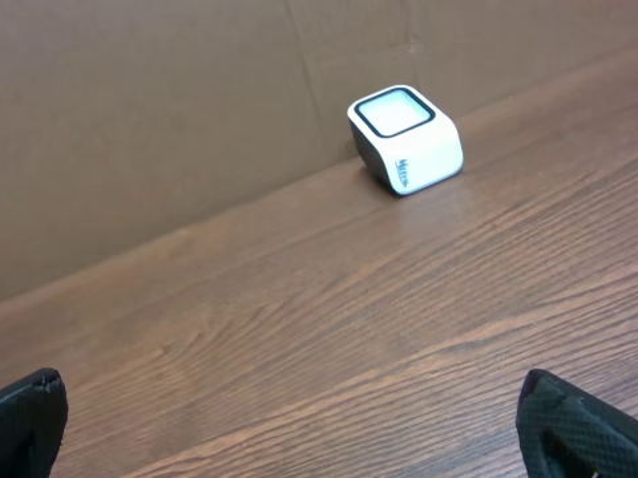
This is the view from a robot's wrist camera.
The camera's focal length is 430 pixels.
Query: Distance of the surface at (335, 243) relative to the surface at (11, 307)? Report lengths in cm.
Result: Roughly 47 centimeters.
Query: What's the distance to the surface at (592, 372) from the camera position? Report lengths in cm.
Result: About 26 centimeters.
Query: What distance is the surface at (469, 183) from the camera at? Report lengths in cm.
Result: Roughly 48 centimeters from the viewpoint.
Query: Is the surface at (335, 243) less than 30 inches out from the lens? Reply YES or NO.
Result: YES
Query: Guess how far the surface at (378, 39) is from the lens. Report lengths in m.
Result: Its depth is about 0.58 meters.
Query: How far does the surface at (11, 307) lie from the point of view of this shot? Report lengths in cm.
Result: Maybe 57 centimeters.
